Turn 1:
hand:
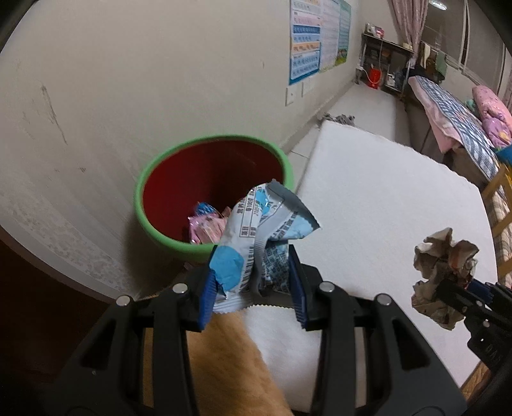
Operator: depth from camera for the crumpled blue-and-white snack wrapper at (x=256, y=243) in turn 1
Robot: 10.6 cm
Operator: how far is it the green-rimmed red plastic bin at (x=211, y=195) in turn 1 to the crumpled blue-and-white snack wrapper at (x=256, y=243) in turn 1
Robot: 35.6 cm
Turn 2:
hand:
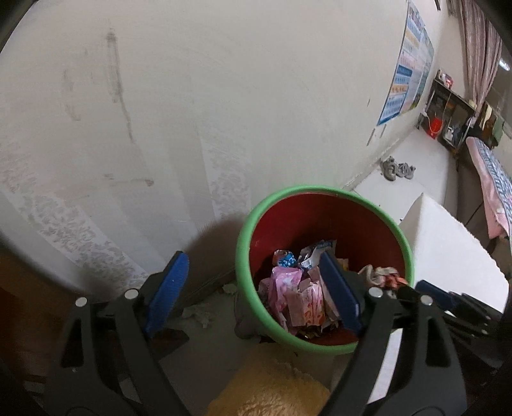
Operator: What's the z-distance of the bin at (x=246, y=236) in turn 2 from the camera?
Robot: 23.0 cm
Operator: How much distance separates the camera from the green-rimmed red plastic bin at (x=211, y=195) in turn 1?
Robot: 44.6 cm
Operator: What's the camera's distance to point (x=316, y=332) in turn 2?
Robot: 28.4 cm
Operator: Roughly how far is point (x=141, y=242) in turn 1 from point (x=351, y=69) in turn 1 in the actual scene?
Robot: 241.0 cm
